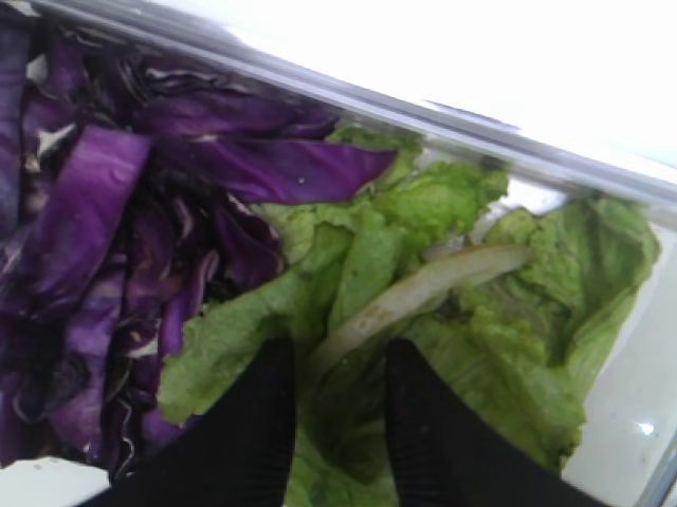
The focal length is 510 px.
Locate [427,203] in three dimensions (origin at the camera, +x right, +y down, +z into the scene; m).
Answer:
(0.021, -0.008, 0.126)

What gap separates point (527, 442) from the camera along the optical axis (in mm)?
124

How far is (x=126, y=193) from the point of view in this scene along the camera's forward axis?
0.418 ft

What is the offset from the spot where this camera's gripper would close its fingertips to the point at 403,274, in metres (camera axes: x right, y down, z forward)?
(0.015, -0.024, 0.002)

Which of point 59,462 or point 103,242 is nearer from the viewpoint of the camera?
point 103,242

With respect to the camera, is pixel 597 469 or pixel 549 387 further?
pixel 597 469

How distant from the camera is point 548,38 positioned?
12.8 cm

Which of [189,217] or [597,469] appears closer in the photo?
[189,217]

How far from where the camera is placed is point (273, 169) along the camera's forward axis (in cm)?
13.0

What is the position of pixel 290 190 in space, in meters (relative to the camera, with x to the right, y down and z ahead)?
(-0.013, -0.012, 0.131)

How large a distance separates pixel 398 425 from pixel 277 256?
0.170 ft

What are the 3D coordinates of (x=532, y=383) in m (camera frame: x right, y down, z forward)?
(0.044, 0.034, 0.120)

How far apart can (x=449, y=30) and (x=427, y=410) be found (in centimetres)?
9.4

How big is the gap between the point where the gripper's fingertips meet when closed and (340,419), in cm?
1.0

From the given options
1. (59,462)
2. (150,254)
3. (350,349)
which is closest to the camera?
(350,349)

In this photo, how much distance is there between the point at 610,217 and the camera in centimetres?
10.9

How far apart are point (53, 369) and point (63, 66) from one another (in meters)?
0.082

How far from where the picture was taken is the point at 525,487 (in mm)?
65

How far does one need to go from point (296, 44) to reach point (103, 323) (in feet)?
0.304

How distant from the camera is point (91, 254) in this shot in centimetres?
13.7

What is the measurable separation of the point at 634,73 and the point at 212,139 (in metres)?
0.104

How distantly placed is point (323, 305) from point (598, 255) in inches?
2.59

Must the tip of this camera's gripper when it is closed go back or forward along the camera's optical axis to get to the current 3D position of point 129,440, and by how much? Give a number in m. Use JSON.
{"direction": "forward", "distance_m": 0.032}

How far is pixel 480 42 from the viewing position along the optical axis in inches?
5.16

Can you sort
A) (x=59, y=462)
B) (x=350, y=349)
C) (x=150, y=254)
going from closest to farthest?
(x=350, y=349)
(x=150, y=254)
(x=59, y=462)

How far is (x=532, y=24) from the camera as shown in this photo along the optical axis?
0.420 ft

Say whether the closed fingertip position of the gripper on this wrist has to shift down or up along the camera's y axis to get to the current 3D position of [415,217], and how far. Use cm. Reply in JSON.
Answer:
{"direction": "up", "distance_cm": 3.8}
